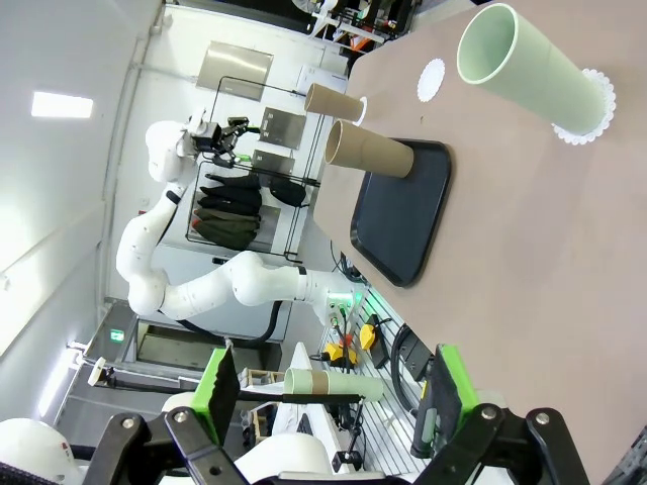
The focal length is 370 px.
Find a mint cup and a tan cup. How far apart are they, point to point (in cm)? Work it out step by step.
Mint cup: at (513, 68), depth ≈ 24.8 cm
Tan cup: at (354, 147), depth ≈ 62.6 cm
Difference across the image ≈ 11.0 cm
Depth difference = 62.6 - 24.8 = 37.8 cm
Straight-line distance = √(difference across the image² + depth difference²) = √(11.0² + 37.8²) = 39.4 cm
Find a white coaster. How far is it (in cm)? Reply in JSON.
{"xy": [430, 81], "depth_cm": 65.6}
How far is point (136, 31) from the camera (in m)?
3.149
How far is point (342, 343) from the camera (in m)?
1.101
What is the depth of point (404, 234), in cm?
67.0
